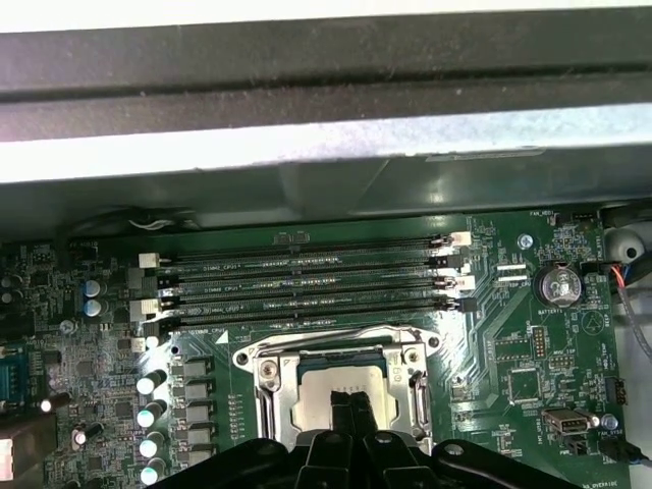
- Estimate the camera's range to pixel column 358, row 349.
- 19.3 centimetres.
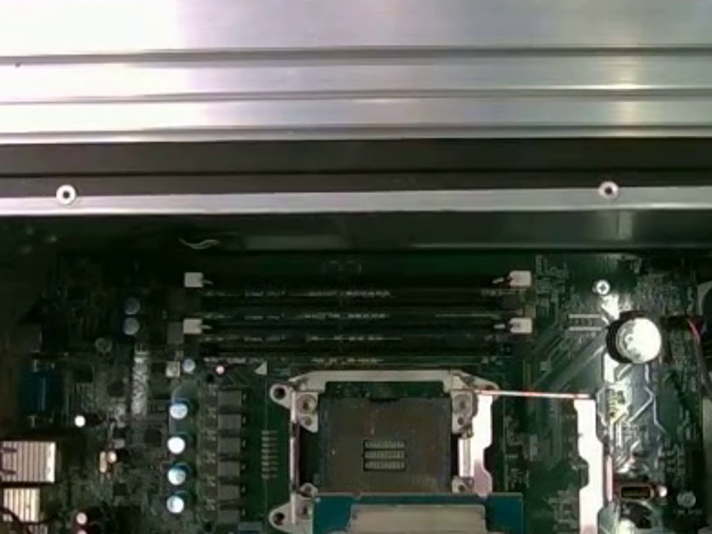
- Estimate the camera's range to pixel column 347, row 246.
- 32.4 centimetres.
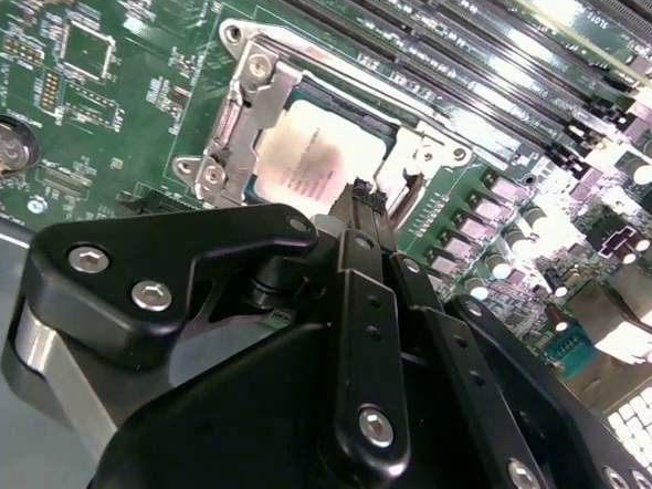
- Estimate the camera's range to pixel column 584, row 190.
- 17.6 centimetres.
